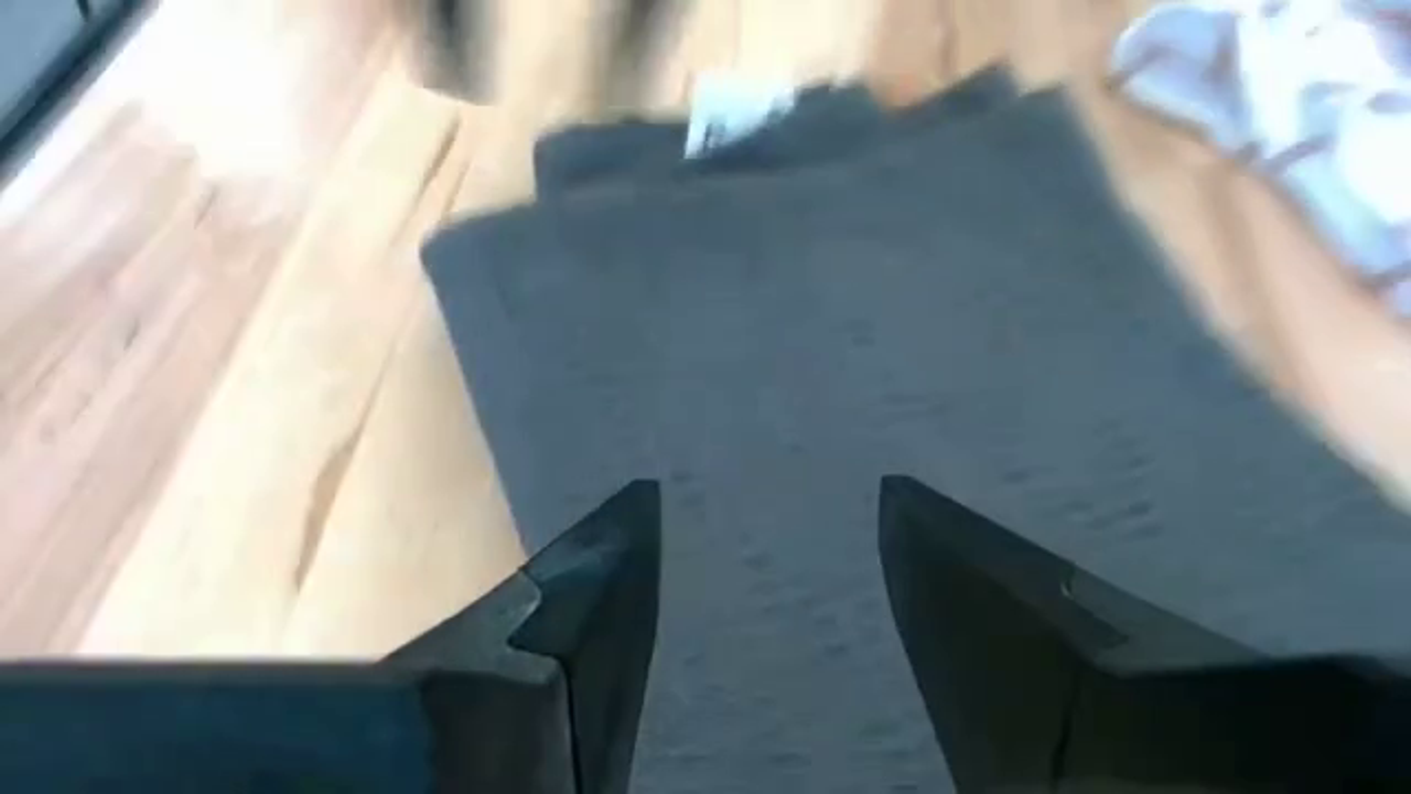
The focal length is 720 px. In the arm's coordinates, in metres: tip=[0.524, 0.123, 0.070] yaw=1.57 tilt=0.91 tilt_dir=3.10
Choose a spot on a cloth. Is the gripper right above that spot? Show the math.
Cloth: at (1282, 73)
Where the gripper would land: (736, 629)
Offset right in the image ≈ 0.229 m
Offset up in the image ≈ 0.223 m
Image right, in the arm's axes = (cos(yaw), sin(yaw)) = (cos(1.57), sin(1.57)) = (0.001, 1.000)
Image up, in the arm's axes = (-sin(yaw), cos(yaw)) = (-1.000, 0.001)
Move = offset right · image right + offset up · image up = 0.229 · (0.001, 1.000) + 0.223 · (-1.000, 0.001) = (-0.223, 0.229) m
Goal = tip + move = (0.524, 0.123) + (-0.223, 0.229) = (0.301, 0.352) m
Distance to move = √((-0.223)² + 0.229²) = 0.320 m
Lined up (within 0.02 m)? 0.320 ≥ 0.02, so no
